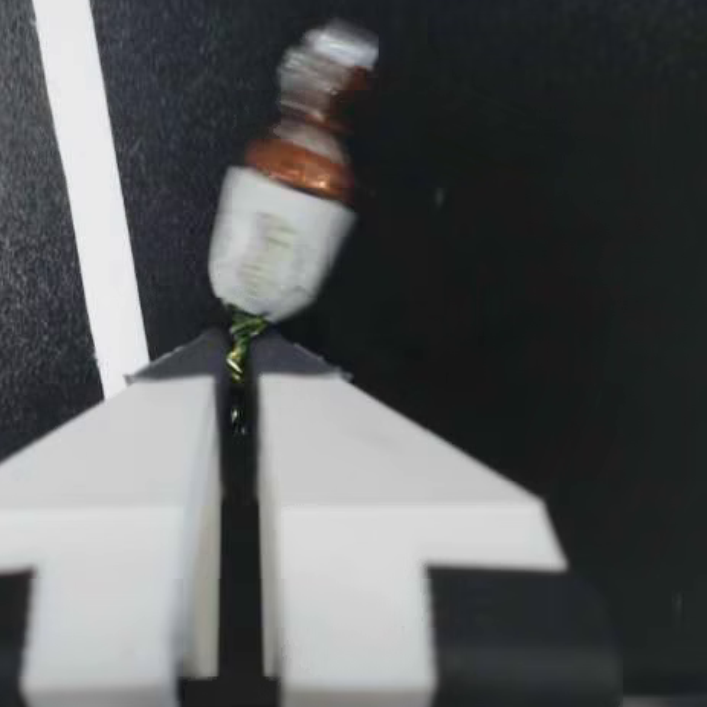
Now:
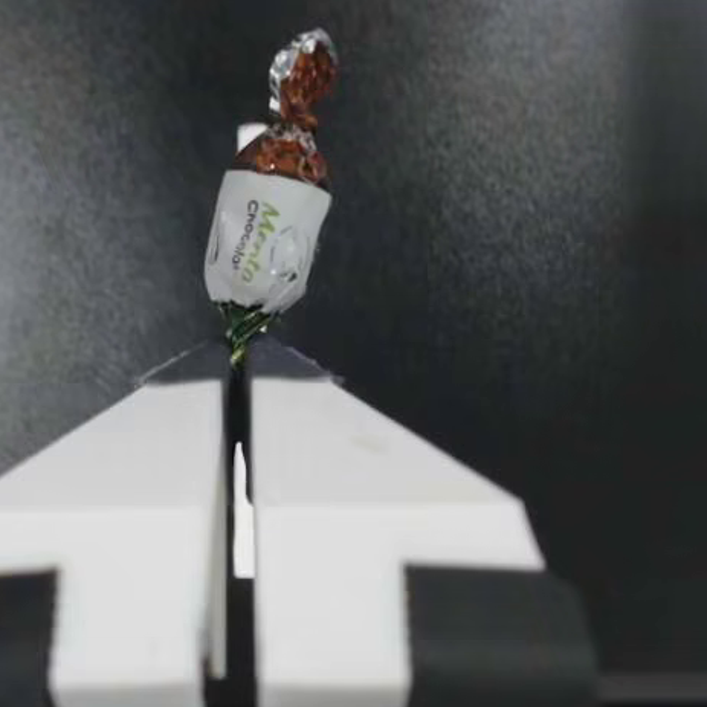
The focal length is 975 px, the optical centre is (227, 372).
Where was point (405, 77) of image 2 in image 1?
out of view
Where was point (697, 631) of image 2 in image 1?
out of view
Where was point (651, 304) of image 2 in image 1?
out of view
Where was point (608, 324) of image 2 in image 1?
out of view
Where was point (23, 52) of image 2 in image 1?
out of view
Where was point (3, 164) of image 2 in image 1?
out of view
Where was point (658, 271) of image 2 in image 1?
out of view
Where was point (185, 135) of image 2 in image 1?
out of view
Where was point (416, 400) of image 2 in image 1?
[434, 120]
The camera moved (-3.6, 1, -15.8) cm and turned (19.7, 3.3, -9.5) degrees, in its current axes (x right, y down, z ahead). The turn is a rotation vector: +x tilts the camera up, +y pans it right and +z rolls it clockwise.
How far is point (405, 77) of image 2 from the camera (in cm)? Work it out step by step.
Same point in image 1: out of view, so can't triangulate
Depth by eye ≈ 31.9 cm
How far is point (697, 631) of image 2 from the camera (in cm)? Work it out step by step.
Same point in image 1: out of view, so can't triangulate
Depth by eye ≈ 30.3 cm
